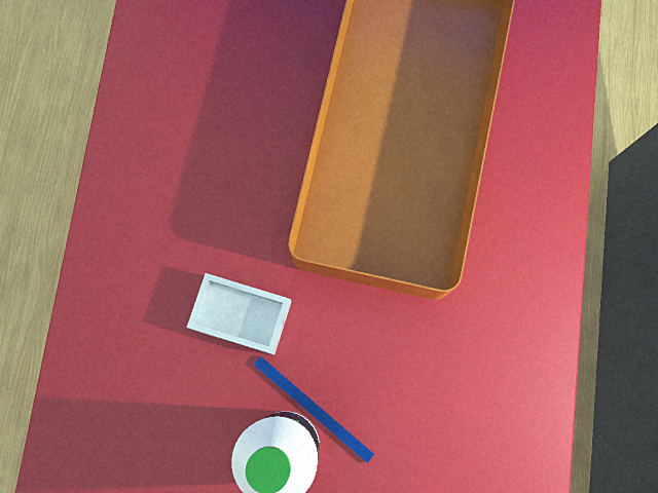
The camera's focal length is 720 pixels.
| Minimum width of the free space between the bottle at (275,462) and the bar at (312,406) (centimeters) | 0.6 |
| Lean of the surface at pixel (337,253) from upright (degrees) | 90 |
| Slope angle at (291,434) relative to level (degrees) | 64 |
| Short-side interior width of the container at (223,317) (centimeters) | 4.3 |
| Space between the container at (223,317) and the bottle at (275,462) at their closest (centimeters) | 5.3 |
